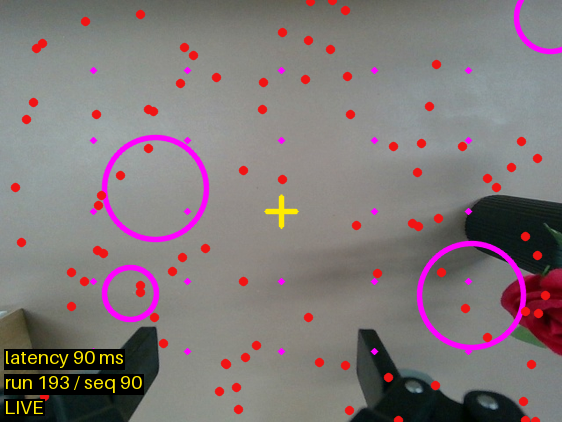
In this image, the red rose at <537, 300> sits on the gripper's right.
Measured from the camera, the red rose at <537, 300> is 0.219m away.
